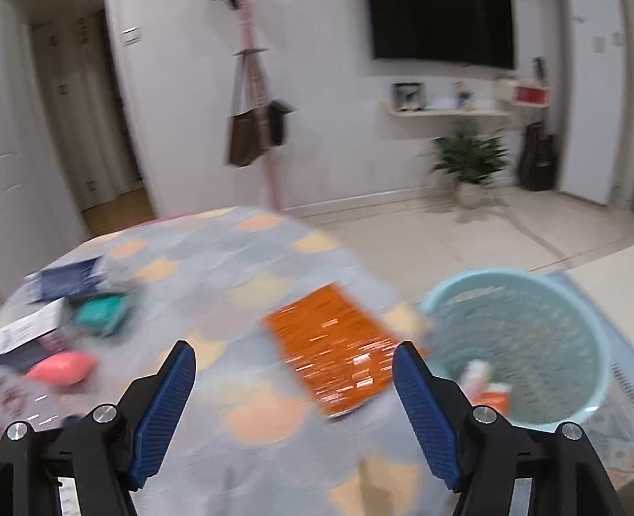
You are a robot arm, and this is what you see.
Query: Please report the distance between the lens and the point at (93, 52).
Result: Approximately 2.067 m.
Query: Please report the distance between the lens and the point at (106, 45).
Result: Approximately 2.247 m.
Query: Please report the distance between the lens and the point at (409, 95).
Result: Approximately 1.688 m.
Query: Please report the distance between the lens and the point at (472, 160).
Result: Approximately 1.697 m.
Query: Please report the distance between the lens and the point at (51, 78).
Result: Approximately 1.955 m.
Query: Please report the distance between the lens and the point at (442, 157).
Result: Approximately 1.808 m.
